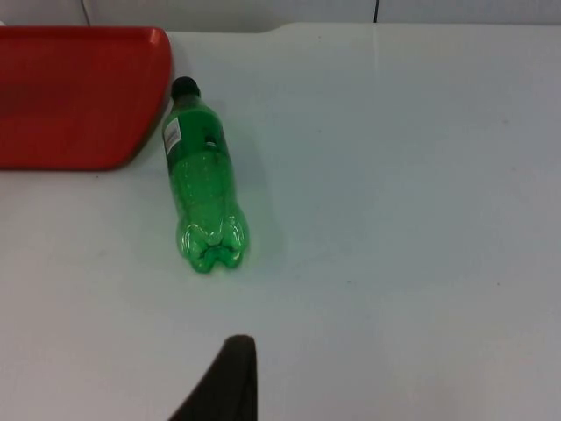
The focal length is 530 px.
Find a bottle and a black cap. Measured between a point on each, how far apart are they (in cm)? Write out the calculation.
Bottle: at (211, 234), depth: about 44.7 cm
Black cap: at (184, 85), depth: about 58.0 cm
Gap in the image plane: about 16.6 cm
Depth gap = 58.0 - 44.7 = 13.3 cm
Straight-line distance = sqrt(gap in the image plane^2 + depth gap^2) = sqrt(16.6^2 + 13.3^2) = 21.3 cm
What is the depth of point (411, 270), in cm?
47.3
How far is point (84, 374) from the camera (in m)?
0.417
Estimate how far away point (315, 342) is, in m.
0.431
